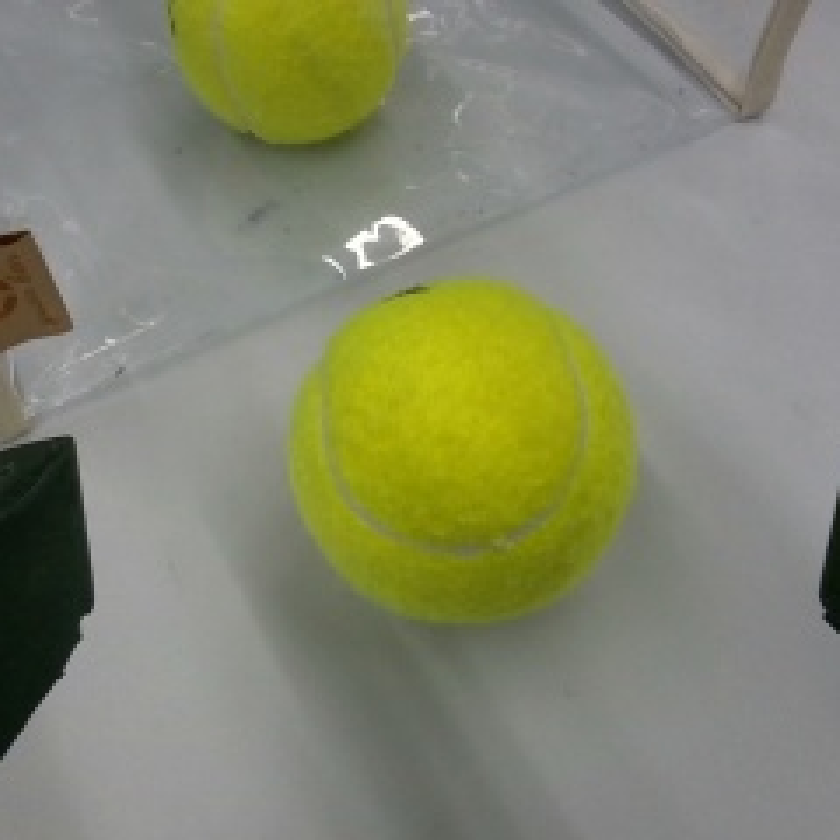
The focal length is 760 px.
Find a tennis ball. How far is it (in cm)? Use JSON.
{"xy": [460, 439], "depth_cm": 11.9}
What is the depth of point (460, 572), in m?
0.125
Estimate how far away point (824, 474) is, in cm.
18.5
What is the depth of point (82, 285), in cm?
21.1
